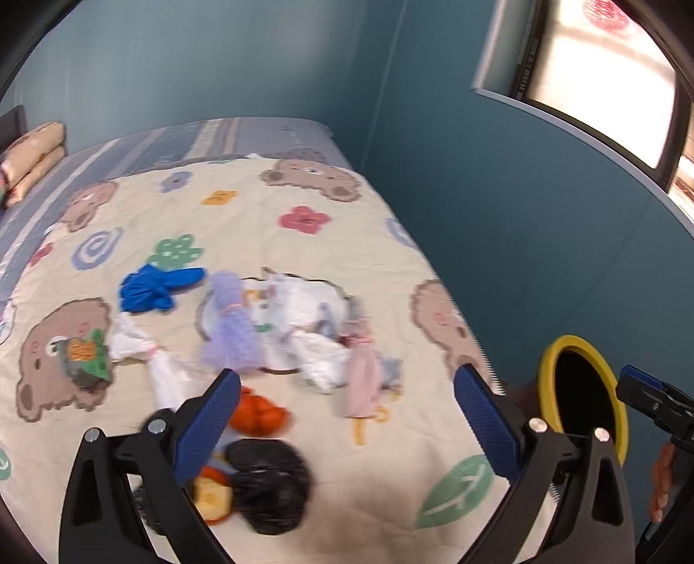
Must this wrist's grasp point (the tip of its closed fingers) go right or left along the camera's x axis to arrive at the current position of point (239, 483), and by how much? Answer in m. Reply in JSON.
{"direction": "left", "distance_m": 0.080}

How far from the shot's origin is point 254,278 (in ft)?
1.126

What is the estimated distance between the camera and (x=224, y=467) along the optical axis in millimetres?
166

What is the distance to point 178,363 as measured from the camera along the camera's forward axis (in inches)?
8.89

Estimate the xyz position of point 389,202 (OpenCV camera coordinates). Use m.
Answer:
(0.223, -0.481, 1.327)

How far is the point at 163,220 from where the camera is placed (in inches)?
15.06

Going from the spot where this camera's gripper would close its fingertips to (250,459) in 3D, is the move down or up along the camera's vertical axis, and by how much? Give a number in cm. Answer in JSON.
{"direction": "down", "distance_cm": 9.4}

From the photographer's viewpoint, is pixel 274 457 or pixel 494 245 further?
pixel 494 245

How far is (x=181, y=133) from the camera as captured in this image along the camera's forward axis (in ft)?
3.002

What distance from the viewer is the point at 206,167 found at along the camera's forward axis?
508 millimetres

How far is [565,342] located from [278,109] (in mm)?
1617

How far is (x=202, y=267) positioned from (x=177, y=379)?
0.164 meters

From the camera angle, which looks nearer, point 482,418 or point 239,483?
point 482,418

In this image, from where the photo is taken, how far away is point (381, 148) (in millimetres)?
1347

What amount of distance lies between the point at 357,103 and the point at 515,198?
1.170m

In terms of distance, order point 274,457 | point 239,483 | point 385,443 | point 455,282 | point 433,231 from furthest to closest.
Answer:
point 433,231, point 455,282, point 385,443, point 274,457, point 239,483

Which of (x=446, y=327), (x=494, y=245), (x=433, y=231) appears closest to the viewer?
(x=446, y=327)

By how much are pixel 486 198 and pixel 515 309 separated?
350mm

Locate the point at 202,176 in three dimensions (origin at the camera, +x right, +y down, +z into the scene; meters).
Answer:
(-0.317, -0.259, 0.483)

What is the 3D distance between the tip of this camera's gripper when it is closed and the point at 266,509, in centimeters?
13.5

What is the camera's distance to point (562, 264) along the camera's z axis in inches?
19.06

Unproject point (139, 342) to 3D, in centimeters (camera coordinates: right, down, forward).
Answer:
(-22.6, 5.2, 22.3)

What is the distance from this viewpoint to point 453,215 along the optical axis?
0.874 m

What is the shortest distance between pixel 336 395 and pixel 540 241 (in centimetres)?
62.8

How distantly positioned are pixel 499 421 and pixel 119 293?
429 mm

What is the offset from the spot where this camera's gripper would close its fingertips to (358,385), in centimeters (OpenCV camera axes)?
(1.1, 5.4, 12.0)

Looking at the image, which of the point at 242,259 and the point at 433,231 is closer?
the point at 242,259
